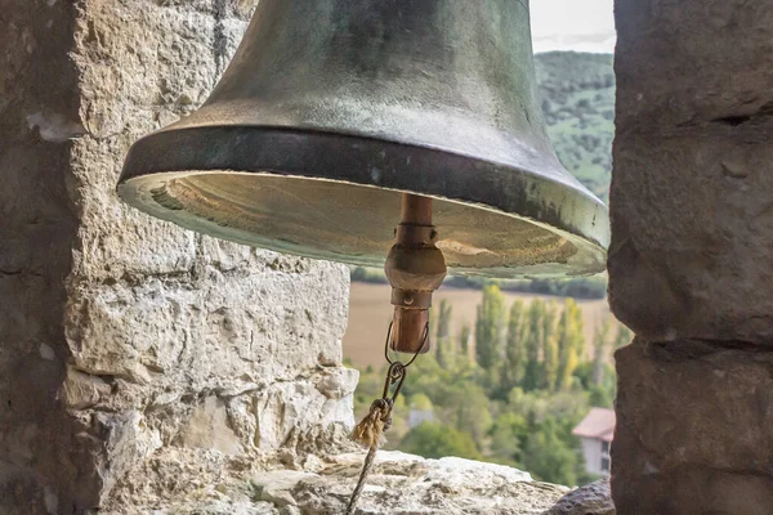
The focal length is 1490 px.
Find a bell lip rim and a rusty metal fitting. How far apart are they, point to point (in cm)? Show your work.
Bell lip rim: pixel (561, 229), depth ~ 184.1 cm
Rusty metal fitting: pixel (414, 274), depth ~ 196.4 cm
Offset in the image plane ~ 18.8 cm
Depth offset = 196.4 - 184.1 = 12.3 cm
Straight-line distance = sqrt(offset in the image plane**2 + depth offset**2) = sqrt(18.8**2 + 12.3**2) = 22.5 cm
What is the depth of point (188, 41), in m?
2.338
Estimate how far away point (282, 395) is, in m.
2.451
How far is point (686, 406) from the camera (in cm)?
175.3
